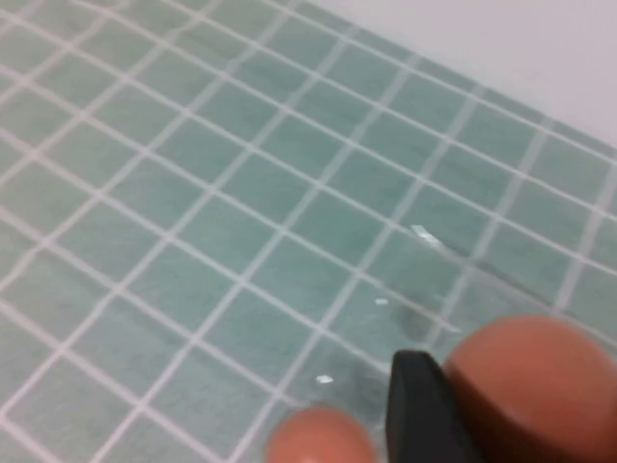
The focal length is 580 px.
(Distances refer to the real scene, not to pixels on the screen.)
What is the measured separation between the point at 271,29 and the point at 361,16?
0.063 m

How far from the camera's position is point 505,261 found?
0.318 m

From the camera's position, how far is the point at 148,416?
0.262 metres

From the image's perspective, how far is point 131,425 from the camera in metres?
0.260

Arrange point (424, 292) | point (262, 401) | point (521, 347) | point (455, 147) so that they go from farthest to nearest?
point (455, 147) → point (424, 292) → point (262, 401) → point (521, 347)

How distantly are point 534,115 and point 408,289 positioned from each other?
15.8cm

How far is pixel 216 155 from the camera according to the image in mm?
344

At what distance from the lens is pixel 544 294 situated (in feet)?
1.013

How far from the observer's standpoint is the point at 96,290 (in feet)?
0.961

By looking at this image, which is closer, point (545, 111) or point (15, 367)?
point (15, 367)

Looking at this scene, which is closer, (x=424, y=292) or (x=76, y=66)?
(x=424, y=292)

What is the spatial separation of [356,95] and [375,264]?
0.124m

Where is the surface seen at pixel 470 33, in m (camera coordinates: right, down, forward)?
(0.103, -0.133, 0.372)

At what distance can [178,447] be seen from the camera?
0.256 metres

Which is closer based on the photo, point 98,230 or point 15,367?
point 15,367

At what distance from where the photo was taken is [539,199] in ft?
1.121

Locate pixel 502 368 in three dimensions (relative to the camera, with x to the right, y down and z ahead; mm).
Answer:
(35, 22, 105)

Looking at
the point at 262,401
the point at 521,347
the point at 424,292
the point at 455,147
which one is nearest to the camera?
the point at 521,347

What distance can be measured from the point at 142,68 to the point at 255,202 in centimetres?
12.6

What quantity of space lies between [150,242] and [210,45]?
6.11 inches

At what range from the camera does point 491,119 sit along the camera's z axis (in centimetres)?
37.3

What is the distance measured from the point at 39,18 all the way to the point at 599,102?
361 mm

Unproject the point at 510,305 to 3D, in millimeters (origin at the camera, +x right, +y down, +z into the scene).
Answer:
(105, 32, 304)
